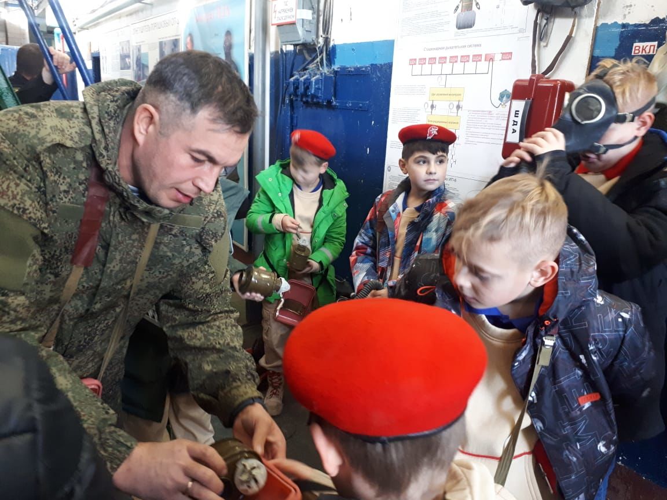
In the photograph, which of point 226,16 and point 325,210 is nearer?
point 325,210

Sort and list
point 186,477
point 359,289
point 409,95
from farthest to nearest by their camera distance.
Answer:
point 409,95
point 359,289
point 186,477

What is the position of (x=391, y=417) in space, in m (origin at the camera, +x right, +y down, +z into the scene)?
(0.08, 0.23, 0.64)

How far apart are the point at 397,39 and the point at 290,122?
1326 mm

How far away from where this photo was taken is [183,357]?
1545mm

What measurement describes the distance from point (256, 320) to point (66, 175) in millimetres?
2701

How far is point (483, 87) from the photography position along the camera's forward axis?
240 cm

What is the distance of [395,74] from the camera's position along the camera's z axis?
2912 mm

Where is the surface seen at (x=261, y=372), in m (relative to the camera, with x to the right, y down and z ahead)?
(-0.48, 0.82, 3.08)

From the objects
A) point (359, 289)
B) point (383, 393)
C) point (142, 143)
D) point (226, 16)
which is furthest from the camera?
point (226, 16)

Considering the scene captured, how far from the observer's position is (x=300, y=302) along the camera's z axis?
2744 mm

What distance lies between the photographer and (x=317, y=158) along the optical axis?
2.84 metres

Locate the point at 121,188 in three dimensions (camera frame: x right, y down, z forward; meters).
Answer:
(-0.56, -0.16, 1.22)

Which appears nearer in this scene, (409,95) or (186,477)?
(186,477)

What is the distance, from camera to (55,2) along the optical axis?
8.79ft

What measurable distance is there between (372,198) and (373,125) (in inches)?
19.8

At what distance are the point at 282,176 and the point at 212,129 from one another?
1.73m

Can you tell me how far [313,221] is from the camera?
2.95m

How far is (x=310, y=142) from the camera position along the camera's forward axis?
2.78 metres

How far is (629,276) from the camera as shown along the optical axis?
1.45m

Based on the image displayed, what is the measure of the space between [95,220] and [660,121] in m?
1.87

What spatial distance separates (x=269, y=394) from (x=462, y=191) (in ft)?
5.57

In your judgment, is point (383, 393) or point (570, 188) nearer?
point (383, 393)
